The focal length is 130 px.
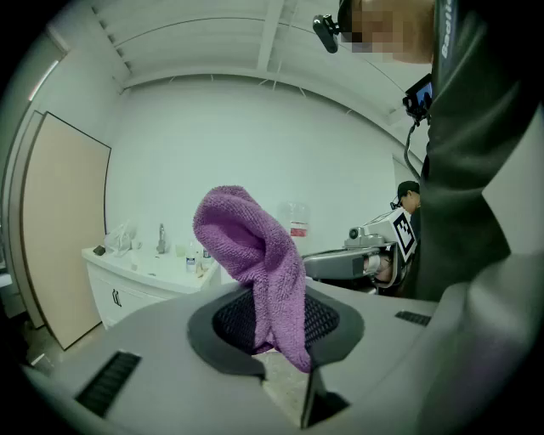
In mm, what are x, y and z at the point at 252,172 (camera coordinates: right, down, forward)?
(-168, -391, 1085)

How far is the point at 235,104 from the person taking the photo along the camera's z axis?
3.474ft

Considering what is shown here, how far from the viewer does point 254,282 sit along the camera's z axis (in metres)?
0.081

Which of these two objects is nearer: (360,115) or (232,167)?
(232,167)

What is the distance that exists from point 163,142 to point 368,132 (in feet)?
8.351

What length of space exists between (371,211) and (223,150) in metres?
1.778

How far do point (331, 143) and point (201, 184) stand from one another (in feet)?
4.612

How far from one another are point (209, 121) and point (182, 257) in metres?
1.294

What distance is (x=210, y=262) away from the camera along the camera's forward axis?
89.0 cm

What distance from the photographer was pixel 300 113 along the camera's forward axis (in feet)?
3.883

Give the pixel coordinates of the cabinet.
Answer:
[144, 279]

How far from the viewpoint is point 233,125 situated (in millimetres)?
1056

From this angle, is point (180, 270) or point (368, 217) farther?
point (368, 217)

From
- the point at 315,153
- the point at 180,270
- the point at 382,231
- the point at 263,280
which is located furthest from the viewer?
the point at 315,153

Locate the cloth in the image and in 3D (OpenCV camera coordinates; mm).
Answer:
(255, 255), at (-11, 26, 84)

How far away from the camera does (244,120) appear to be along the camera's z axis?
107.5cm

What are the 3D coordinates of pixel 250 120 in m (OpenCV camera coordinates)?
(-0.215, -0.966, 1.085)

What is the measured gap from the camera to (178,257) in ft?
2.948

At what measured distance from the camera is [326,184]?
1217 millimetres
